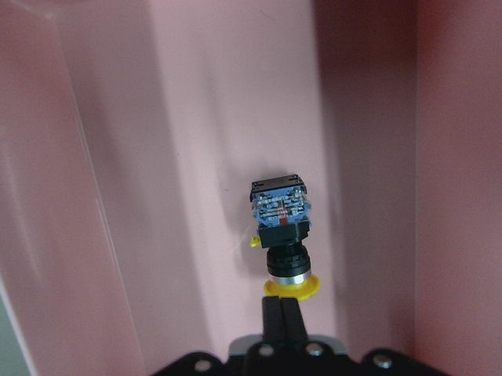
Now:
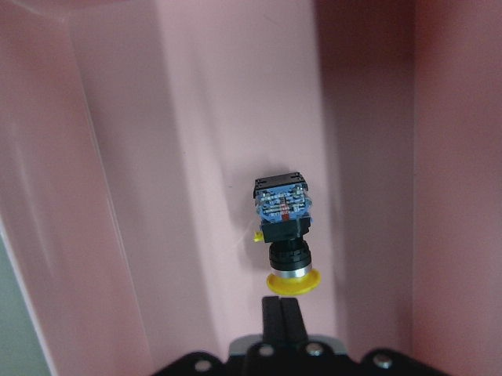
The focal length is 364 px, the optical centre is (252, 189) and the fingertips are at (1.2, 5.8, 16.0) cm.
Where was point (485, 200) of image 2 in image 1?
[493, 201]
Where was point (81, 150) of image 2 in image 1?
[69, 150]
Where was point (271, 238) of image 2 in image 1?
[268, 243]
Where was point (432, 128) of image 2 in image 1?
[435, 128]
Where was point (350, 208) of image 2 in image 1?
[350, 211]
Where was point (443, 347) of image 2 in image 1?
[448, 354]
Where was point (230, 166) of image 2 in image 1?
[226, 168]
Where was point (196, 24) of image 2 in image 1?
[190, 22]
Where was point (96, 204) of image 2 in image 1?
[85, 207]
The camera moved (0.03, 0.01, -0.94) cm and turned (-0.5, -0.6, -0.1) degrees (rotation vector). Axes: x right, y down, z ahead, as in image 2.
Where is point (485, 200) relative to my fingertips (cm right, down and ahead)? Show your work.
Match in image 1: (493, 201)
Lens distortion: small
With the camera's turn undone = (493, 201) rotated by (0.5, 0.6, 0.1) degrees = (498, 198)
Parallax in x = 498 − 485 = 13 px
Pixels from centre = 498 − 252 = 246 px
Depth = (focal length × move right − pixels from centre × move ahead) ÷ parallax = (364 × 0.03 − 246 × (-0.94)) ÷ 13 = (10.92 − (-231.24)) ÷ 13 = 242.16 ÷ 13 = 18.6 cm
Right of the camera = (x − centre x) × depth ÷ focal length = (485 − 252) × 18.6 ÷ 364 = 11.9 cm
Down from the camera = (y − centre y) × depth ÷ focal length = (200 − 189) × 18.6 ÷ 364 = 0.6 cm
From the fingertips = (right, down, depth) − fingertips = (11.9, 0.6, 18.6) − (1.2, 5.8, 16.0) = (10.7, -5.2, 2.6) cm
Between the fingers? no
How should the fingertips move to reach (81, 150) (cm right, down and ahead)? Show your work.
Match in image 1: (69, 150)
Lens distortion: small
With the camera's turn undone = (69, 150) rotated by (0.5, 0.6, 0.1) degrees = (74, 147)
Parallax in x = 74 − 81 = -7 px, too small to triangulate
Depth ≈ 22.6 cm
Right of the camera = (x − centre x) × depth ÷ focal length = (81 − 252) × 22.6 ÷ 364 = -10.6 cm
Down from the camera = (y − centre y) × depth ÷ focal length = (150 − 189) × 22.6 ÷ 364 = -2.4 cm
From the fingertips = (right, down, depth) − fingertips = (-10.6, -2.4, 22.6) − (1.2, 5.8, 16.0) = (-11.8, -8.2, 6.6) cm
Between the fingers? no
